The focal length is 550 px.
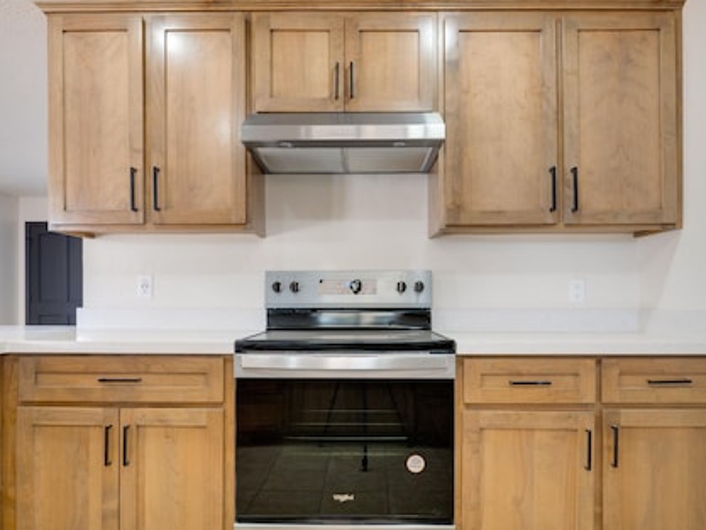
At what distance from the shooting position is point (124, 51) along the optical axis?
2.23 m

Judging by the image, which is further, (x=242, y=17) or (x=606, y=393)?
(x=242, y=17)

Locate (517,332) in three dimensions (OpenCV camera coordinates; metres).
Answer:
(0.74, 0.31, 2.43)

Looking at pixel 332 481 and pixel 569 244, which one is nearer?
pixel 332 481

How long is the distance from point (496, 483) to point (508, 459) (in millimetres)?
92

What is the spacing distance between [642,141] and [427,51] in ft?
3.07

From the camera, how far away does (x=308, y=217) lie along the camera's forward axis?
2541mm

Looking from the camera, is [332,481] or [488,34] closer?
[332,481]

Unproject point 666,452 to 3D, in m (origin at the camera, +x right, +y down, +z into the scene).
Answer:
(1.09, 0.65, 1.86)

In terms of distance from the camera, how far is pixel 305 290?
2.47 metres

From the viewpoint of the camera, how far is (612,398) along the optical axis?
6.15ft

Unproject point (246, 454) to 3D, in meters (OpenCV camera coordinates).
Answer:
(-0.37, 0.66, 1.85)

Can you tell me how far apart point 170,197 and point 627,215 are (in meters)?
1.84

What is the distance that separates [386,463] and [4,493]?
1354 millimetres

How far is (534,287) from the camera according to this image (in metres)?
2.53

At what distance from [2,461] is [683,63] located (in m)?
2.99

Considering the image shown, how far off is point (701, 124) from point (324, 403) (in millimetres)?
1776

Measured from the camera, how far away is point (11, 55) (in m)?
3.03

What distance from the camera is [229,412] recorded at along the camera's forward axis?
1.89 metres

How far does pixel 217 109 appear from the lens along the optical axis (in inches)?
87.2

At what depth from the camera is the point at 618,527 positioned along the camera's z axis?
72.7 inches
